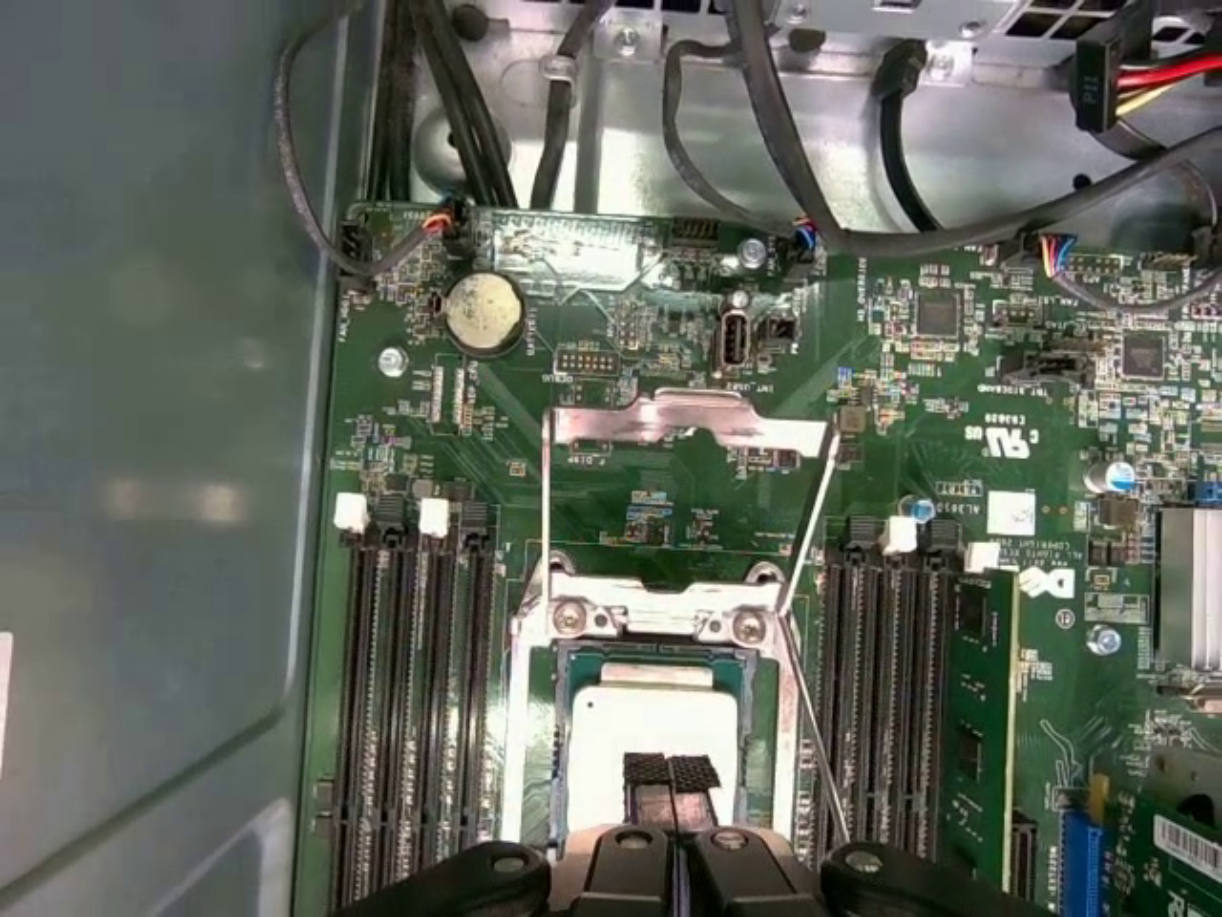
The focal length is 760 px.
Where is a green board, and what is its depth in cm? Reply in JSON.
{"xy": [898, 342], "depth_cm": 20.6}
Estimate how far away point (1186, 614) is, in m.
0.19
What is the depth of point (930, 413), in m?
0.20
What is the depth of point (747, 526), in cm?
20.2
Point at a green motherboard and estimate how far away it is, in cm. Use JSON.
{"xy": [990, 669], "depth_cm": 17.7}
